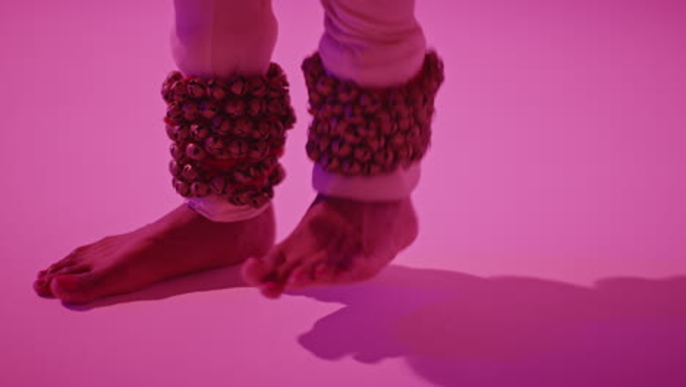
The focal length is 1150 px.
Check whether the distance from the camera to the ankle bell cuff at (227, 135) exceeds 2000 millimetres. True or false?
False

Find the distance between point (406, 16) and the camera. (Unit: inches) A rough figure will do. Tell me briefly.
Point (406, 16) lies at roughly 43 inches from the camera.

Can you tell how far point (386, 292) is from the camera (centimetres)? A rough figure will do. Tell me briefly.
Seen from the camera, point (386, 292) lies at a depth of 118 centimetres.

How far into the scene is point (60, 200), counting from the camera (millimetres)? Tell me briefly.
Seen from the camera, point (60, 200) lies at a depth of 1402 millimetres.

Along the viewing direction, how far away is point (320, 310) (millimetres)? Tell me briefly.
Point (320, 310) appears at a camera distance of 1150 millimetres.

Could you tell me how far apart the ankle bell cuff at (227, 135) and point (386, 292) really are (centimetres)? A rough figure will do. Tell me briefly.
The distance separating the ankle bell cuff at (227, 135) and point (386, 292) is roughly 23 centimetres.

